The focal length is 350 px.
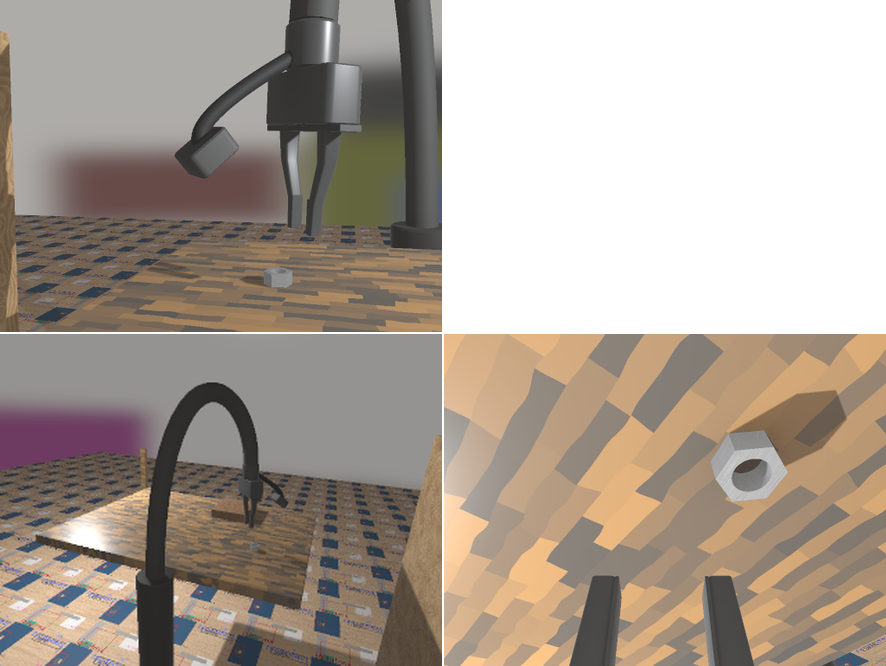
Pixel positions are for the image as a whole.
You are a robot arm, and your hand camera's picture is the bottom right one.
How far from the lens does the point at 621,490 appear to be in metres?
0.161

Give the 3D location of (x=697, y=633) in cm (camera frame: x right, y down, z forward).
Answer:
(2.3, 9.3, 24.4)

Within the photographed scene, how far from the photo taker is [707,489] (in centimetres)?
16.4

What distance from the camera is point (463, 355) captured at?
120mm

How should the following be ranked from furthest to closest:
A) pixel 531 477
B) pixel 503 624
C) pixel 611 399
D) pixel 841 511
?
pixel 503 624
pixel 841 511
pixel 531 477
pixel 611 399

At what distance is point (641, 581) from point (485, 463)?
105mm

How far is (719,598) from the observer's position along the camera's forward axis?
3.88 inches

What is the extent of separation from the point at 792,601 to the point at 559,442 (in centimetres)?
17.5

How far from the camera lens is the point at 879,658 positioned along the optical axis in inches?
73.37

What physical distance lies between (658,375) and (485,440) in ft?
0.245

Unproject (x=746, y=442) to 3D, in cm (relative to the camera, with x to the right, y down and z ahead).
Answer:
(3.2, -2.3, 13.8)

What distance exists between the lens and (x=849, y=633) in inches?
10.07

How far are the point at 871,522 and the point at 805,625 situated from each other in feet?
0.324

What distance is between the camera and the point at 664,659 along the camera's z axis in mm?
266

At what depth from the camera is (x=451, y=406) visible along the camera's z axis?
131 millimetres

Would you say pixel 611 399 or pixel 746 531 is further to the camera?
pixel 746 531

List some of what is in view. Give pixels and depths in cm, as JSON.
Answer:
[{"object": "nut", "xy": [751, 479], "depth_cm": 15.3}]

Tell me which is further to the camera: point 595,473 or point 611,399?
point 595,473
